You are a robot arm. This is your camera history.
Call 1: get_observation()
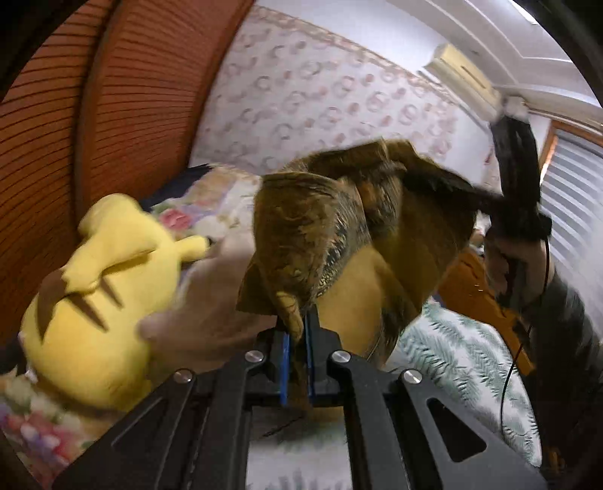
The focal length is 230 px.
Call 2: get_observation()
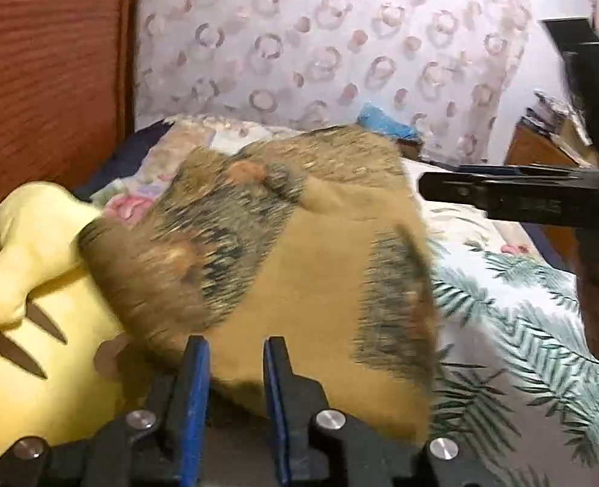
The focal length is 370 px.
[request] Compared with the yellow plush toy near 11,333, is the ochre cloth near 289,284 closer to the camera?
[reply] yes
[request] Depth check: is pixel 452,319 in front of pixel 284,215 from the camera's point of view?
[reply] no
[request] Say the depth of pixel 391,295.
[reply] 0.19 m
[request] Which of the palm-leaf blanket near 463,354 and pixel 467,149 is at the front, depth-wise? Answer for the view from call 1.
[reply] the palm-leaf blanket near 463,354
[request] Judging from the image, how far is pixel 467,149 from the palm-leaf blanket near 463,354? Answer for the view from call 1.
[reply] 2.41 m
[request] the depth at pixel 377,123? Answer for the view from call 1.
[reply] 1.73 m
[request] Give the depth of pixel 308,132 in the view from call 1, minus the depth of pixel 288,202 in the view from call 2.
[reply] 1.56 m
